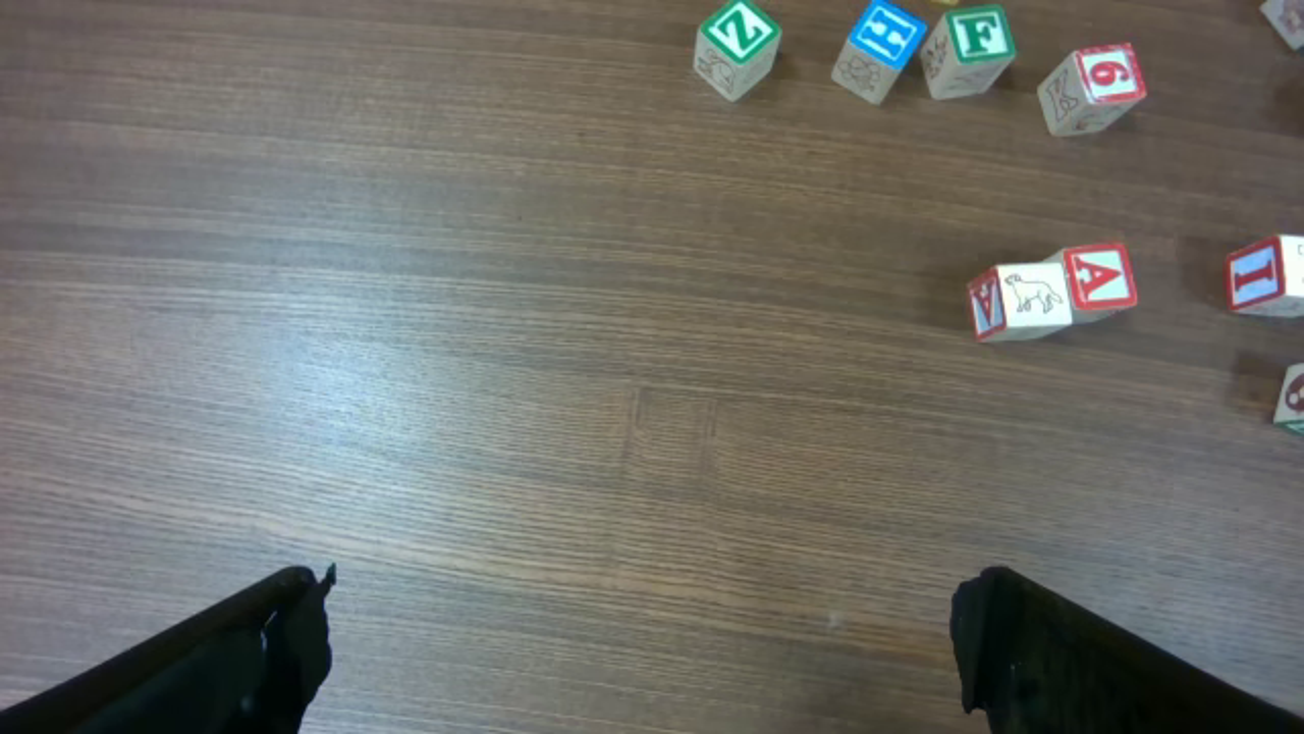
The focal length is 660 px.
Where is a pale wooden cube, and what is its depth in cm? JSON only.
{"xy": [1093, 88], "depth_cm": 31.0}
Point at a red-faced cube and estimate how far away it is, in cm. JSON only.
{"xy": [1266, 266], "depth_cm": 30.0}
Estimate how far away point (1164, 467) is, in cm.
30.5
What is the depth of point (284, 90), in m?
0.344
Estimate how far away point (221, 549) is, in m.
0.297
